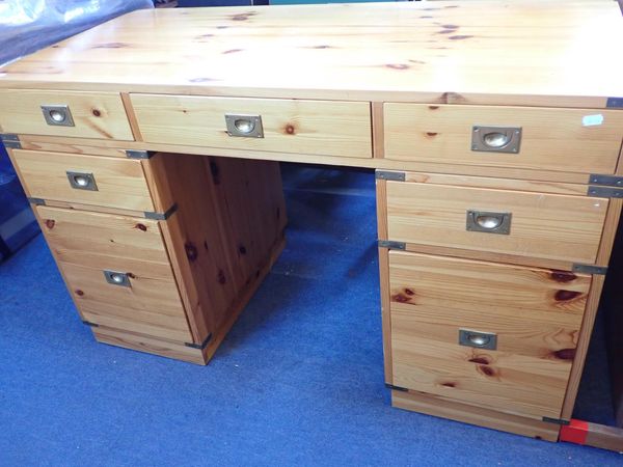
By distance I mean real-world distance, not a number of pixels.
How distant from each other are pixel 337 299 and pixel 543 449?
65 centimetres

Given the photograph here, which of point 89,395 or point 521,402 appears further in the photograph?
point 89,395

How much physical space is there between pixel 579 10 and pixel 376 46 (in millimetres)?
430

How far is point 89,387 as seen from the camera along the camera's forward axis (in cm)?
139

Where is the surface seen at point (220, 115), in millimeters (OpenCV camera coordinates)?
(-162, -210, 984)

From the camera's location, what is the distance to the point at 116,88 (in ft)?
3.35

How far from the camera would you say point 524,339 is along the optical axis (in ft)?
3.35

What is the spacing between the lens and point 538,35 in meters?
0.99

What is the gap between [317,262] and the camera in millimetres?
1731

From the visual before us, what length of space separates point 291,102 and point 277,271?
2.85 feet

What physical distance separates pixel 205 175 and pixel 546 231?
2.54 ft

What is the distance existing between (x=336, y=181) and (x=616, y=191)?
1404mm

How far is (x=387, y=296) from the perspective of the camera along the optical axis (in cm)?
108

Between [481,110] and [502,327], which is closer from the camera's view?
[481,110]

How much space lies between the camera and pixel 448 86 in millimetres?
833

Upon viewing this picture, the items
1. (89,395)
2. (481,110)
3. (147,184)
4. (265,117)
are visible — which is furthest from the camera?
(89,395)

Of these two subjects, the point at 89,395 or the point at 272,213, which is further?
the point at 272,213

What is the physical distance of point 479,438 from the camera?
46.2 inches

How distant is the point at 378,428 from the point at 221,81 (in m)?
0.80

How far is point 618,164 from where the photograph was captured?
0.78m

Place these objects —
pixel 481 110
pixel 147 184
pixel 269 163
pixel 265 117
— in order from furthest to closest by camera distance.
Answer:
pixel 269 163
pixel 147 184
pixel 265 117
pixel 481 110

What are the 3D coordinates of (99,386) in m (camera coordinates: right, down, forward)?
(-0.53, 0.38, 1.39)

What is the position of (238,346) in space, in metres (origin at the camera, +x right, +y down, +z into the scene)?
(-0.19, 0.30, 1.46)
